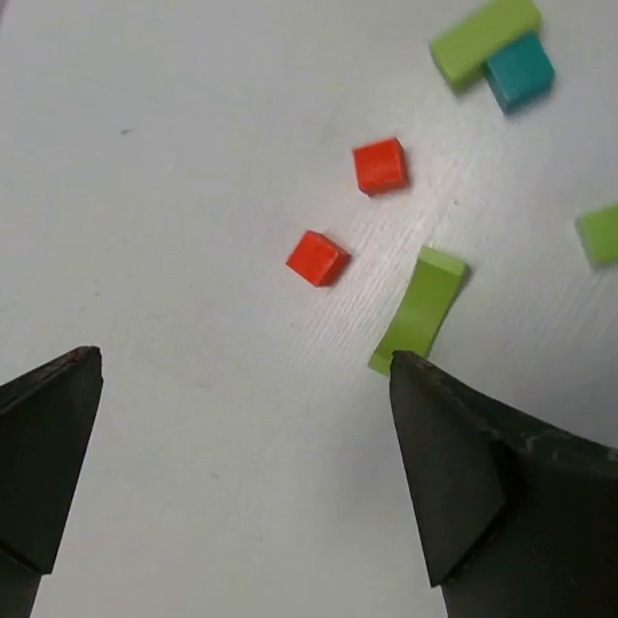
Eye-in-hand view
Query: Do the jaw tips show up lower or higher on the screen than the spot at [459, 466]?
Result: The jaw tips are higher in the image.
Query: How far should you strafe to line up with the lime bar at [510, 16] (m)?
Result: About 0.130 m right.
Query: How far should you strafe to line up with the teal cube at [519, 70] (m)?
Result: About 0.134 m right.
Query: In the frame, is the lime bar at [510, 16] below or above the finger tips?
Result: In the frame, the lime bar at [510, 16] is above the finger tips.
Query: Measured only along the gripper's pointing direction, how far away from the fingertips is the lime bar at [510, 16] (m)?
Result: Looks like 0.198 m.
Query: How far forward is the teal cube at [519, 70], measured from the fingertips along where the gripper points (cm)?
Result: Approximately 17.6 cm.
